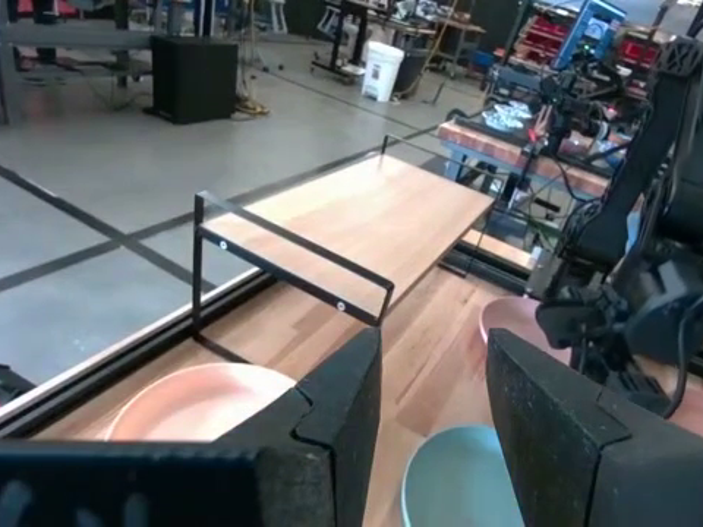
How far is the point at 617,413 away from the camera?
0.208 ft

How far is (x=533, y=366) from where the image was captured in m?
0.081

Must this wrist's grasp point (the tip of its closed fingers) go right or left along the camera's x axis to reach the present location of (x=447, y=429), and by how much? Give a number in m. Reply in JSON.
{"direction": "right", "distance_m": 0.076}

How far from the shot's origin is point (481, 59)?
194.96 inches

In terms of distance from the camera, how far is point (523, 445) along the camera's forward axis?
81mm

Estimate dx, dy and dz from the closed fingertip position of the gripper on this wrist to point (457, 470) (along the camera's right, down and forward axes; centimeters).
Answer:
(8.3, 18.1, 34.1)

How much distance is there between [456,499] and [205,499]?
0.446 meters

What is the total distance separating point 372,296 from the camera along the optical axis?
0.411 meters

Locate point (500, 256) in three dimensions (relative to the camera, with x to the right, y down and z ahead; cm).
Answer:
(27.2, -1.2, 84.2)

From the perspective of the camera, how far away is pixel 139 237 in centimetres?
228.6

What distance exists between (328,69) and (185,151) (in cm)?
311.8

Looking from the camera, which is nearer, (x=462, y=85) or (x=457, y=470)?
(x=457, y=470)

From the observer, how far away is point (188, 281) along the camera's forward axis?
207.9cm

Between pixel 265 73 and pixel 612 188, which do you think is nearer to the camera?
pixel 612 188

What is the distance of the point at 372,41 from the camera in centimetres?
506.8

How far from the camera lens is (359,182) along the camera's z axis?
64.6 cm

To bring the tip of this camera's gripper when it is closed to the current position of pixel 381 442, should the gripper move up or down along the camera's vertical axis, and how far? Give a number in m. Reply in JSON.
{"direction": "down", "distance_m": 0.157}

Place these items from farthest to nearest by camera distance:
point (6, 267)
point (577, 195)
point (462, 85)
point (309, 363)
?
point (462, 85), point (6, 267), point (577, 195), point (309, 363)

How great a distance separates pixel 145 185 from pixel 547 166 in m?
2.143

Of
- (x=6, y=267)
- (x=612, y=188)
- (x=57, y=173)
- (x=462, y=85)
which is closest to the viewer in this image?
(x=612, y=188)

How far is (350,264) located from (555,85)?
1.643 m

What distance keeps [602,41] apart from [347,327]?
2803 millimetres

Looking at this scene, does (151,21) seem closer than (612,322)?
No

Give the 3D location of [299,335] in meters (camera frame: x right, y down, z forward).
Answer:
(-0.061, 0.087, 0.578)

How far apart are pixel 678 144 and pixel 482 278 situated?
1.291 feet

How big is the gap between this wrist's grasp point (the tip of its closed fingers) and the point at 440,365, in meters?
0.495

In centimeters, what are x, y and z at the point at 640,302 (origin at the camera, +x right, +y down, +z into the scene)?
(25.4, 3.4, 39.2)
